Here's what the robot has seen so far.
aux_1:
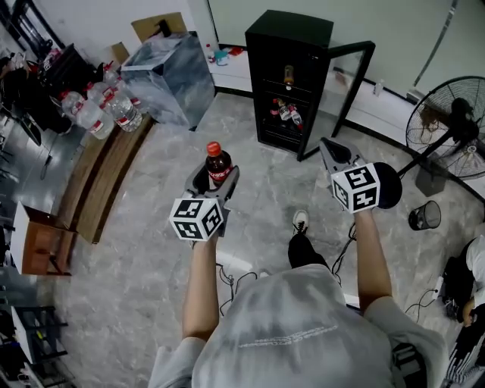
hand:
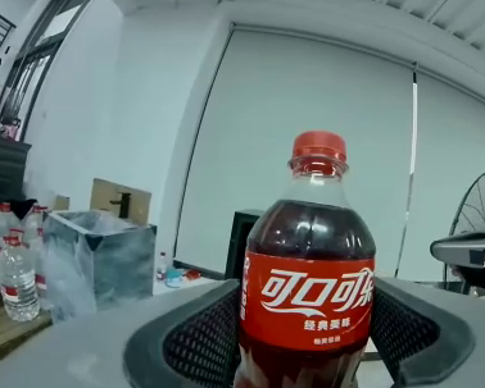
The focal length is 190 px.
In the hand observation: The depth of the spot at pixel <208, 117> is 4.8 ft.
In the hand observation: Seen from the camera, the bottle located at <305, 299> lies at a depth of 0.2 ft.
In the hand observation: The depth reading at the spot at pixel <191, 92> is 4.2 ft.
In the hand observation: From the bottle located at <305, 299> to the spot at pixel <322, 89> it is 5.2 ft.
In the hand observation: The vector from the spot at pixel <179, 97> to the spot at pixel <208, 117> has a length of 0.9 ft.
